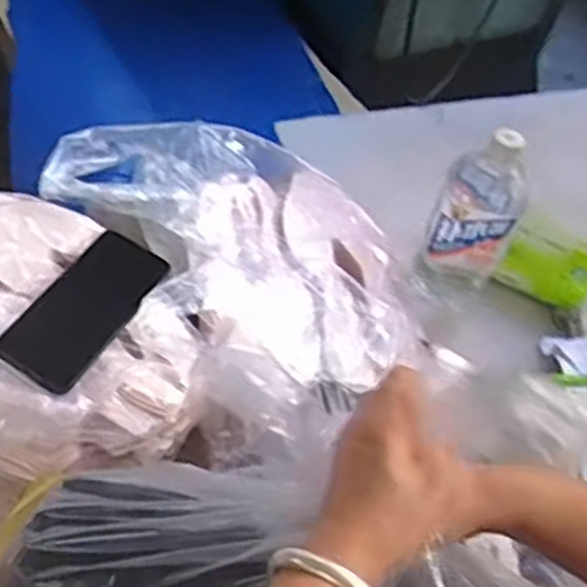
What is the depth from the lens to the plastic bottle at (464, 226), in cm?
87.2
